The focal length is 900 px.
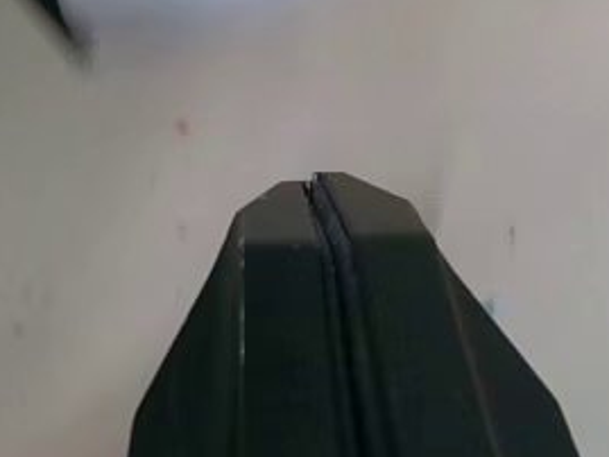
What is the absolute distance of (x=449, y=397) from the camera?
0.064 metres

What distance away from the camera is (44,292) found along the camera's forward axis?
21.4 cm

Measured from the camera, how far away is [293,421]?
6.2cm

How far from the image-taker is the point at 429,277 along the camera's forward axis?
0.073 metres

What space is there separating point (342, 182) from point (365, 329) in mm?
31

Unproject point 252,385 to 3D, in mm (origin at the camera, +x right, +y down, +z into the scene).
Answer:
(-4, 11, 64)

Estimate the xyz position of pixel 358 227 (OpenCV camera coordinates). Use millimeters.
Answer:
(5, 0, 77)

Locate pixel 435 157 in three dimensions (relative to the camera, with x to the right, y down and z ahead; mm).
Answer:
(36, -20, 251)

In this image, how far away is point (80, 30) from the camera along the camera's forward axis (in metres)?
0.115

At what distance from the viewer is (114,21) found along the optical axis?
109 mm

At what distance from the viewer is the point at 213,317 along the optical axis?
0.074 meters

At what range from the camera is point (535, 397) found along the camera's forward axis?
0.226ft

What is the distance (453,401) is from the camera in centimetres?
6.4
